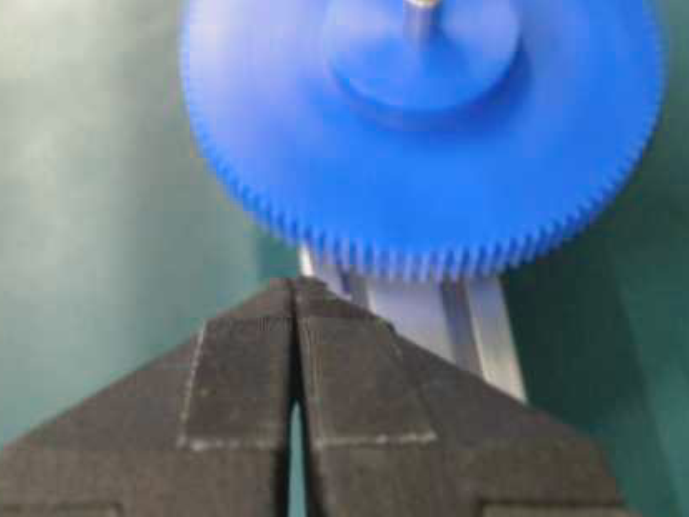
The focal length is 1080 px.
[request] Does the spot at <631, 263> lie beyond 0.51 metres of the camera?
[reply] nope
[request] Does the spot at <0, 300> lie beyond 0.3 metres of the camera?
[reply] yep
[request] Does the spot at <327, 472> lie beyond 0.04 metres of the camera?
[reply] yep
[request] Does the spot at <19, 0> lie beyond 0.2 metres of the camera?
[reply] yep
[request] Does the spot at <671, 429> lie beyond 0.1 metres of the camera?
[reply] yep
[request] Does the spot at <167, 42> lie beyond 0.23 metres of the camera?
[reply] yep
